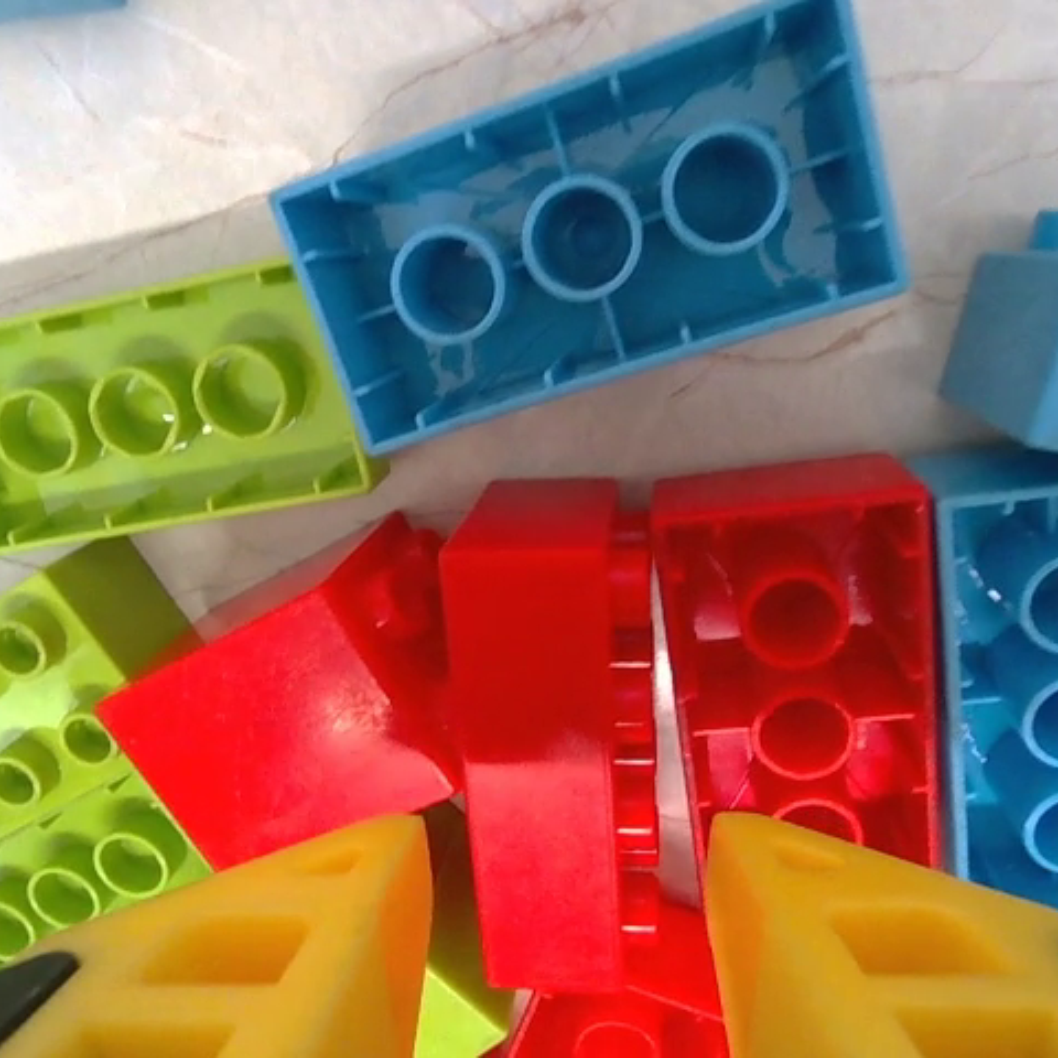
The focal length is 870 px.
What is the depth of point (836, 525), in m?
0.110
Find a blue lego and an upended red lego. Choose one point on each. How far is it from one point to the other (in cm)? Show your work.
Blue lego: at (618, 265), depth ≈ 10.2 cm
Upended red lego: at (794, 567), depth ≈ 10.4 cm
Offset in the image plane ≈ 4.2 cm
Depth offset = 10.4 − 10.2 = 0.2 cm
Straight-line distance = √(offset in the image plane² + depth offset²) = √(4.2² + 0.2²) = 4.2 cm
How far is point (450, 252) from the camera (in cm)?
10.7
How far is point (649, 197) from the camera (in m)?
0.107
